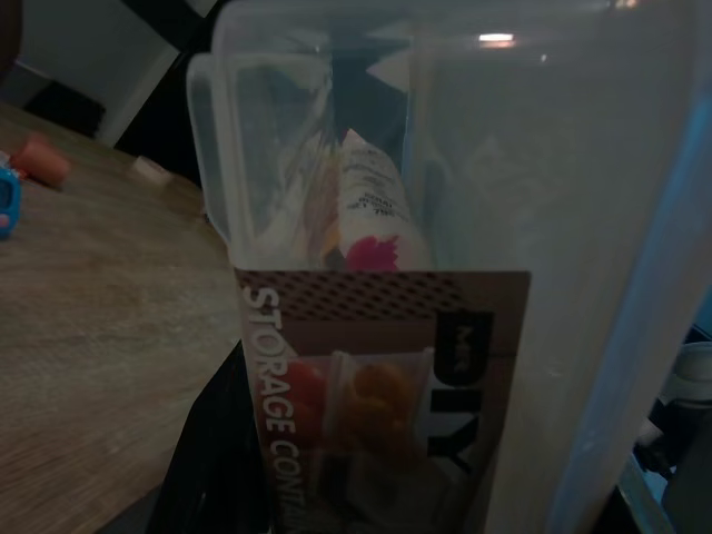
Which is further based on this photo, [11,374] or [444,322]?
[11,374]

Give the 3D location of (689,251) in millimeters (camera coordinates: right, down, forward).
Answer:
(52, -2, 72)

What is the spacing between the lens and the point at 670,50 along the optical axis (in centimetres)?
7.3

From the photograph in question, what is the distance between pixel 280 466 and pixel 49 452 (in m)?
0.231

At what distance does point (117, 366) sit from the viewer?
32.4 cm

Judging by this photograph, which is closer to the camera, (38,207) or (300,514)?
(300,514)

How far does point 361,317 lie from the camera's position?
0.063 meters

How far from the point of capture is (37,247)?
0.391 meters

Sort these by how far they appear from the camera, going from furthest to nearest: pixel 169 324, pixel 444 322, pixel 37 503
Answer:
pixel 169 324, pixel 37 503, pixel 444 322

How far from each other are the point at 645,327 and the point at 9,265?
411 mm

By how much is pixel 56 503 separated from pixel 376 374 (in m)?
0.223

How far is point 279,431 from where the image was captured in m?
0.063

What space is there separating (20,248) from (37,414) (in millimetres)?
193

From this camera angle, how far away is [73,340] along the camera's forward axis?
1.036 ft

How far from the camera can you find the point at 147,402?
31.3 cm

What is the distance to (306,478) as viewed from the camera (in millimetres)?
64

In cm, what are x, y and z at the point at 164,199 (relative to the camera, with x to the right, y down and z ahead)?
(-38.0, -12.9, 87.1)

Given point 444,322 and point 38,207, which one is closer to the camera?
point 444,322

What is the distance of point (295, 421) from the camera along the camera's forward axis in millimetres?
63

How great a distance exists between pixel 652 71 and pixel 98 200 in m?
0.671

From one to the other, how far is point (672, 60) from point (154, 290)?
485mm

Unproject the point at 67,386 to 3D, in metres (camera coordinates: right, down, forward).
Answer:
(-0.180, 0.074, 0.274)

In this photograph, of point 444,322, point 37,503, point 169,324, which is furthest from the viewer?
point 169,324
